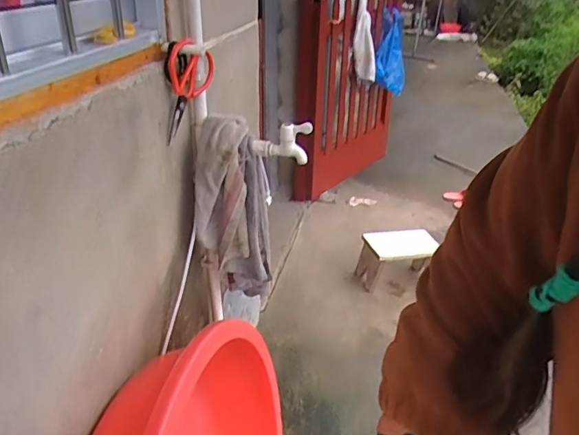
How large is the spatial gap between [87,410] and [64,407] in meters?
0.060

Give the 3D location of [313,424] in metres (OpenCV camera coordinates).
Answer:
(0.069, 0.601, 1.438)

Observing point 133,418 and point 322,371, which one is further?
point 322,371

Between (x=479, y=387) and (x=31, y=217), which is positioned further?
(x=31, y=217)

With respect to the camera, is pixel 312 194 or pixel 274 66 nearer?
pixel 274 66

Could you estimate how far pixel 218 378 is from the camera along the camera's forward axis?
1019 mm

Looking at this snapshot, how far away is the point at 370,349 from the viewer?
1.725 meters

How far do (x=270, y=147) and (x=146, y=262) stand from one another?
328 mm

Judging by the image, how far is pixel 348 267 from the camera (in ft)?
7.632

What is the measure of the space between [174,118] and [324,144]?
1.845m

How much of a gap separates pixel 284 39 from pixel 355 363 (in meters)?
1.679

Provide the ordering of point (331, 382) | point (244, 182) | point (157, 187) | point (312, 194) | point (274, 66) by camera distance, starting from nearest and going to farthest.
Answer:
1. point (157, 187)
2. point (244, 182)
3. point (331, 382)
4. point (274, 66)
5. point (312, 194)

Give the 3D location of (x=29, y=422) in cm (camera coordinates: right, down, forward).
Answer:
(-33.2, 26.2, 63.2)

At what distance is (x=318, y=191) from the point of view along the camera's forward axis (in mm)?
2901

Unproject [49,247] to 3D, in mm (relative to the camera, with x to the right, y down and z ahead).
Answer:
(-310, 39, 637)

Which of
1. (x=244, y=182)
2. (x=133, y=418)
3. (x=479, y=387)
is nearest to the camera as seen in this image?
(x=479, y=387)

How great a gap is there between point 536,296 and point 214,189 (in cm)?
78.1

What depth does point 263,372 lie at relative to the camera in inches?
42.88

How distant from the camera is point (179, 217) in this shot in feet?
3.186

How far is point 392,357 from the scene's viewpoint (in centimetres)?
40.4

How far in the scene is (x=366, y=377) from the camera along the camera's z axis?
1561 millimetres

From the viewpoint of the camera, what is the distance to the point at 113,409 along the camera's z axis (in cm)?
78.7

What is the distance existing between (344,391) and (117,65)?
3.806ft
